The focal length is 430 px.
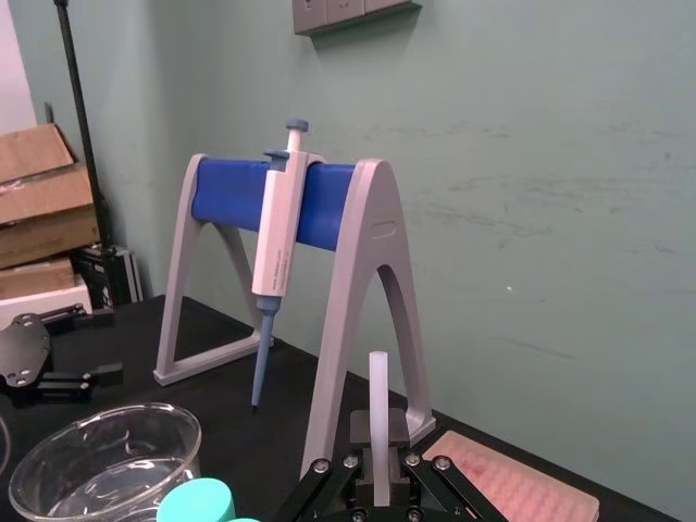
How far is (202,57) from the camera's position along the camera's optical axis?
106.6 centimetres

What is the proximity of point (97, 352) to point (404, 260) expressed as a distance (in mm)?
497

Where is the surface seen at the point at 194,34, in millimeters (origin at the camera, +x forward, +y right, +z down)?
(1068, -398, -588)

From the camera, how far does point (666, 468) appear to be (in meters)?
0.581

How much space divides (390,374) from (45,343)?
24.70 inches

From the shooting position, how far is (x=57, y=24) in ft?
5.552

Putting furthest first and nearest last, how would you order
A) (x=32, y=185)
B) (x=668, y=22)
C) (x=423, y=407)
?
(x=32, y=185) → (x=668, y=22) → (x=423, y=407)

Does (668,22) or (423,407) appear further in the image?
(668,22)

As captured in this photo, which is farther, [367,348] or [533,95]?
[367,348]

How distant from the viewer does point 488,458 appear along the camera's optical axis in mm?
325

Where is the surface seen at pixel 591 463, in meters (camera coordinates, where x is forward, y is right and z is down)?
(0.648, 0.365, 0.300)

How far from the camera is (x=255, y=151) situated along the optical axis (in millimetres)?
1011

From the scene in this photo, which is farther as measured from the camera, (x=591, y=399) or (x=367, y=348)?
(x=367, y=348)

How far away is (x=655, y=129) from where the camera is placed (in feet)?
1.665

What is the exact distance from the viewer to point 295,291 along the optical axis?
1.014 metres

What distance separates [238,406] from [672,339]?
544 mm

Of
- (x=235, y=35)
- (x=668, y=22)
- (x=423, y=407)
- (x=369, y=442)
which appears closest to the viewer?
(x=369, y=442)

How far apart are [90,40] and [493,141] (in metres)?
1.519

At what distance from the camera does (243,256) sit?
57.0 cm

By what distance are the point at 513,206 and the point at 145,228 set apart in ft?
4.332

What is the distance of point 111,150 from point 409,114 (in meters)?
1.305

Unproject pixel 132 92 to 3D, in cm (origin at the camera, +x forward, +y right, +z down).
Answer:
(135.9, -70.5, -56.0)

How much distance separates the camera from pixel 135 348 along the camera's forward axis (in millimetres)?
616
